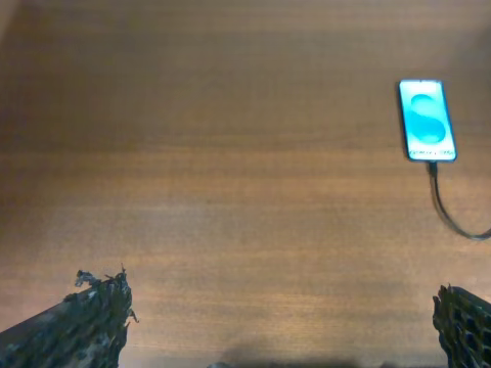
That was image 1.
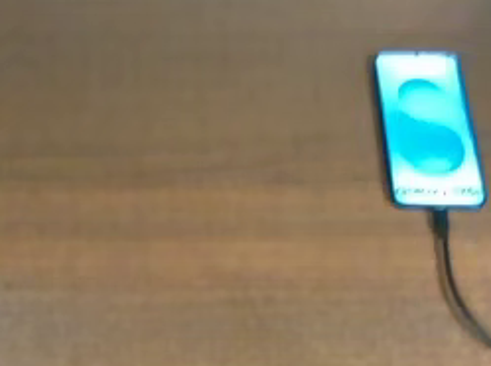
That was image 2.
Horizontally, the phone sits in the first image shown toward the right.
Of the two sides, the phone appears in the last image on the right.
